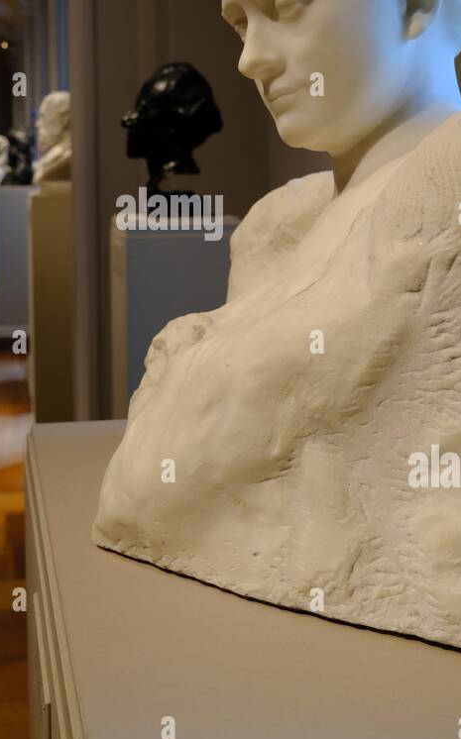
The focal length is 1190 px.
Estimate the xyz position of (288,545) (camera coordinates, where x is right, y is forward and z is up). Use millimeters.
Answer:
(86, 1819, -261)

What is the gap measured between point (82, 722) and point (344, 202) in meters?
0.96

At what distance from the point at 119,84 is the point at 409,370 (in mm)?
4167

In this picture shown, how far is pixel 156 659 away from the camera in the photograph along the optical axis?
5.56 ft

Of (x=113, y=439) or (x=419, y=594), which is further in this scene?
(x=113, y=439)

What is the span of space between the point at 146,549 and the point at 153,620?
21 centimetres

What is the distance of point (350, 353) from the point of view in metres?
1.70

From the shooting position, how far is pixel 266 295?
209 centimetres

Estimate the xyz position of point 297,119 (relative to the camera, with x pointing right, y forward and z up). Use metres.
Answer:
(0.11, 1.93, 0.41)

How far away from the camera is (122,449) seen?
202 centimetres

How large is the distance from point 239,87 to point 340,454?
4059 millimetres

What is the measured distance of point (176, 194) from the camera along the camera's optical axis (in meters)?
4.34

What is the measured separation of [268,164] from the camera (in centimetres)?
566

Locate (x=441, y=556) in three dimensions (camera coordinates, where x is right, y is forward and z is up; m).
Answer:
(0.29, 1.67, -0.25)

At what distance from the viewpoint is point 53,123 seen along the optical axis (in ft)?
25.5

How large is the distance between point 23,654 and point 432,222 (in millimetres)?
2739

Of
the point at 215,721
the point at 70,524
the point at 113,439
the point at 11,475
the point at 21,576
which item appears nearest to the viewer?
the point at 215,721

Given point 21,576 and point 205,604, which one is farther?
point 21,576

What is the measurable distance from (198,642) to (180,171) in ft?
9.09

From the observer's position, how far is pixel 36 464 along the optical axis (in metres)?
2.67

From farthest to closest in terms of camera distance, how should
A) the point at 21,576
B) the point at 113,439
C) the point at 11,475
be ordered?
the point at 11,475, the point at 21,576, the point at 113,439

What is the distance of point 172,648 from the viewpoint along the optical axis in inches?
67.8
